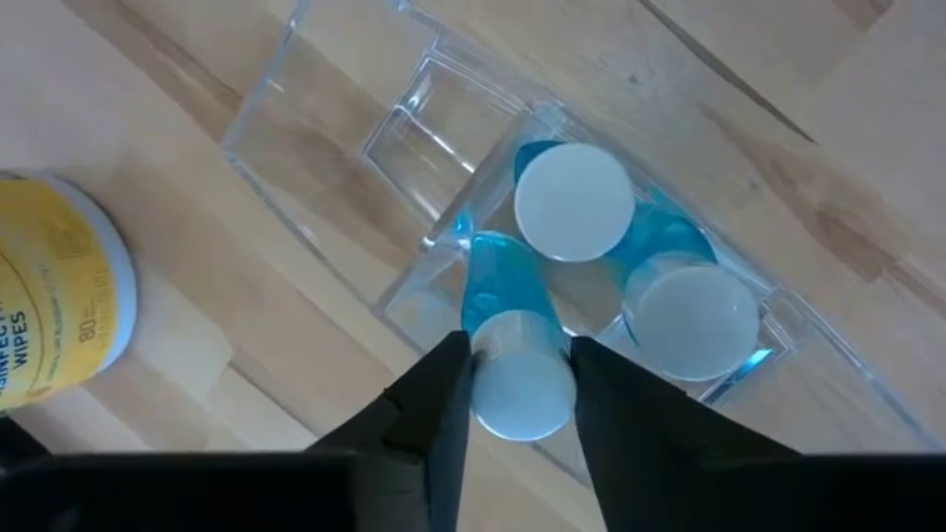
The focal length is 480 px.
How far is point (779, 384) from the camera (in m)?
0.198
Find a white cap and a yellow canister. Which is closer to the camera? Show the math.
White cap: at (572, 186), depth ~ 12.0 cm
Yellow canister: at (67, 274), depth ~ 19.9 cm
Comparison: 12.0 < 19.9
Closer: white cap
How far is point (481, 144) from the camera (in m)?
0.198
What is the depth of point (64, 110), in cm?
22.9
